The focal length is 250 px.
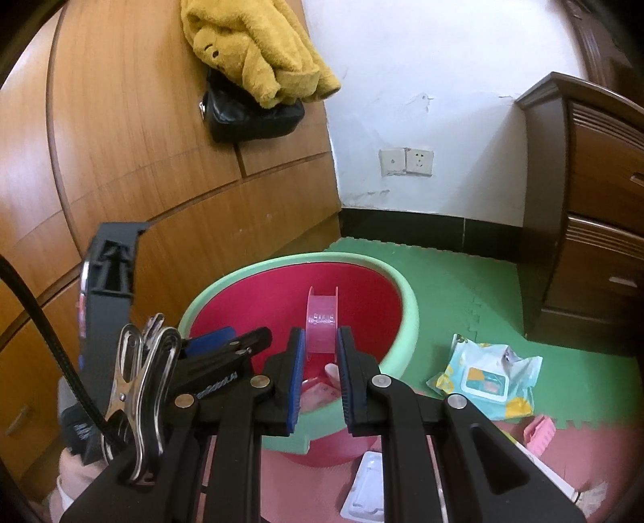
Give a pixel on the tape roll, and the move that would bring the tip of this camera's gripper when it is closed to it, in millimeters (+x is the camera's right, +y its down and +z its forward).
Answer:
(321, 322), offset (-2, -9, -3)

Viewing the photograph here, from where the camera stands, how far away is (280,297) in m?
0.359

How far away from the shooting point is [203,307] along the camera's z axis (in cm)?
27.2

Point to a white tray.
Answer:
(366, 483)

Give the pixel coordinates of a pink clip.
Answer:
[539,437]

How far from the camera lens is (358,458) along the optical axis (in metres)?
0.294

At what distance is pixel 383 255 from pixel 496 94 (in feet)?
2.145

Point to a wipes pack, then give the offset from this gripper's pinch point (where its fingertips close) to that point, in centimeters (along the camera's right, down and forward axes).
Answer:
(487, 376), offset (29.0, 15.2, 20.5)

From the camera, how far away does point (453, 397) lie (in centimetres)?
6.6

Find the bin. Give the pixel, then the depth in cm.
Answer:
(407, 298), 21.1 cm

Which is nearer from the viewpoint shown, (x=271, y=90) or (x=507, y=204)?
(x=271, y=90)

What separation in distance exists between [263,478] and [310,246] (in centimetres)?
70.2

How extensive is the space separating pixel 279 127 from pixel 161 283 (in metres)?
0.407

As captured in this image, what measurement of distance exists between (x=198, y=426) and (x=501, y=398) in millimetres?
445

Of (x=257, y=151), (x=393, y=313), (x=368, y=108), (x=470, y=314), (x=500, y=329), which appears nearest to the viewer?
(x=393, y=313)

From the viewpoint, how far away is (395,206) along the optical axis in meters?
0.817

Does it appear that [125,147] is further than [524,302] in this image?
No

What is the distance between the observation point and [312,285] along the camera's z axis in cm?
35.1

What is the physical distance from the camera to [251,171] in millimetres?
554

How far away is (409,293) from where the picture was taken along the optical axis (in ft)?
0.711

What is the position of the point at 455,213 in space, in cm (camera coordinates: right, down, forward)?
(43.0, -18.3, 70.1)

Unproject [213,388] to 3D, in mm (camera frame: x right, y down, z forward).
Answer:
(-56, 61, 109)
